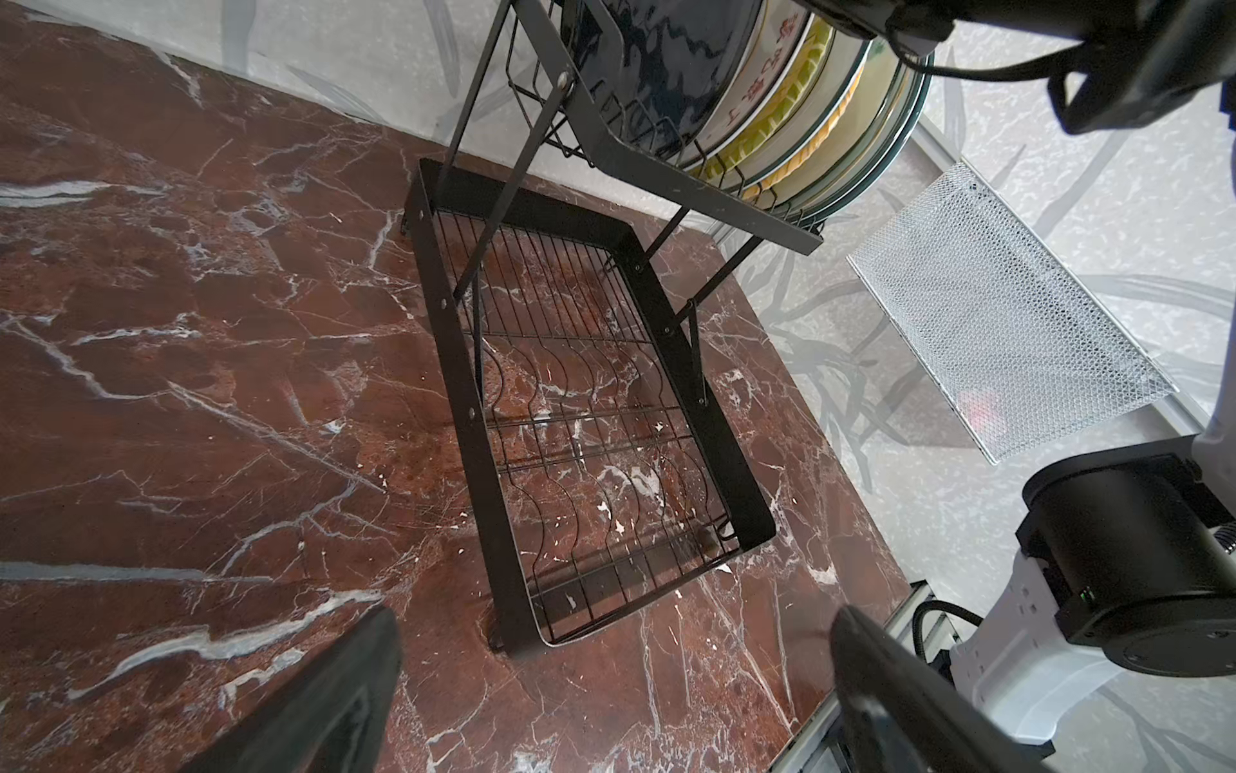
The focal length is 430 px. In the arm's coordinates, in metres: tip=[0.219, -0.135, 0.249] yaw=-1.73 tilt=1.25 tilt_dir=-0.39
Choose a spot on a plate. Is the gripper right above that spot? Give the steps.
Plate: at (684, 38)
Spot straight below the gripper: (375, 723)
Error right in the image ≈ 0.021 m
Error up in the image ≈ 0.315 m
Image right, in the arm's axes = (cos(yaw), sin(yaw)) = (cos(-1.73), sin(-1.73)) = (-0.159, -0.987)
Image up, in the arm's axes = (-sin(yaw), cos(yaw)) = (0.987, -0.159)
Move = error right × image right + error up × image up = 0.021 × (-0.159, -0.987) + 0.315 × (0.987, -0.159) = (0.308, -0.071) m
Target = tip + move = (0.219, -0.135) + (0.308, -0.071) = (0.527, -0.206) m
Distance to move = √(0.308² + (-0.071)²) = 0.316 m
Lined up (within 0.02 m)? 0.316 ≥ 0.02, so no
